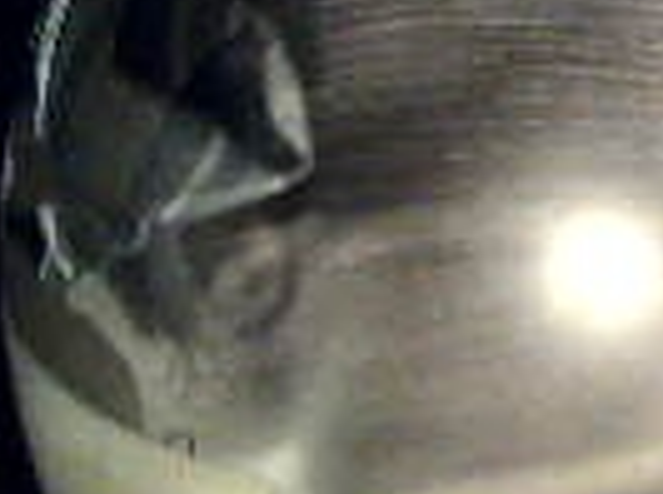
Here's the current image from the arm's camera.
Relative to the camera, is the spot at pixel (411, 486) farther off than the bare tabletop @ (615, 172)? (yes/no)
yes
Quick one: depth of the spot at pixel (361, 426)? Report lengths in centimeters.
Roughly 15.2 cm from the viewpoint.
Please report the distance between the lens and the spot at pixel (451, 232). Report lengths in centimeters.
9.8 cm from the camera.
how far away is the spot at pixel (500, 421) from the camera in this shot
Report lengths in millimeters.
That's 128 mm.
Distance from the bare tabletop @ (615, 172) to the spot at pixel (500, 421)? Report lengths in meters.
approx 0.101 m
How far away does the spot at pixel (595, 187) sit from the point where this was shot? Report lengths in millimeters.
Looks like 76 mm.
